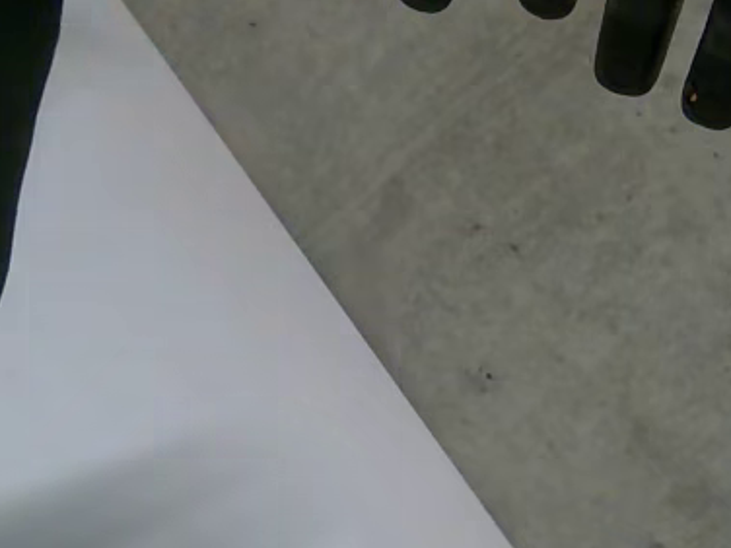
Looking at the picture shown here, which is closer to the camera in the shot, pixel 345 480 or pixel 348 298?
pixel 345 480

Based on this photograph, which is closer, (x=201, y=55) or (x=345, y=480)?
(x=345, y=480)

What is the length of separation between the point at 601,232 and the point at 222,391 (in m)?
0.346

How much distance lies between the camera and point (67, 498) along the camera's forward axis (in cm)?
36.1

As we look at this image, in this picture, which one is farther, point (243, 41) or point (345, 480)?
point (243, 41)

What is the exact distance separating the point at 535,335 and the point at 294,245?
0.252m

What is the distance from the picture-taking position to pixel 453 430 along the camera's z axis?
27.92 inches

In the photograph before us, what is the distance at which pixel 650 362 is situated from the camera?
24.96 inches

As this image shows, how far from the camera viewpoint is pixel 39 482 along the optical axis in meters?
0.356

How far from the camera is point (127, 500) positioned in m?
0.386

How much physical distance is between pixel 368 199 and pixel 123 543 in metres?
0.439

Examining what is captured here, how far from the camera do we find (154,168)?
646 millimetres

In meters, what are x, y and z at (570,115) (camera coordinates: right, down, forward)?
(0.177, -0.136, 0.656)

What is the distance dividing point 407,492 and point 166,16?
1.834 ft

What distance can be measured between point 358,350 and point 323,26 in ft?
1.039

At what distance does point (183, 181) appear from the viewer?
0.671 meters

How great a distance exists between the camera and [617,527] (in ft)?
2.129

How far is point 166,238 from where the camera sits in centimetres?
58.4

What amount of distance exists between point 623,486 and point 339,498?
0.269m

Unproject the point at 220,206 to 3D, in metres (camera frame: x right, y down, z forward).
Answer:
(-0.129, -0.059, 0.693)

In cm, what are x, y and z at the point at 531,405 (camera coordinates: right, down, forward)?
(14.9, 11.8, 67.8)
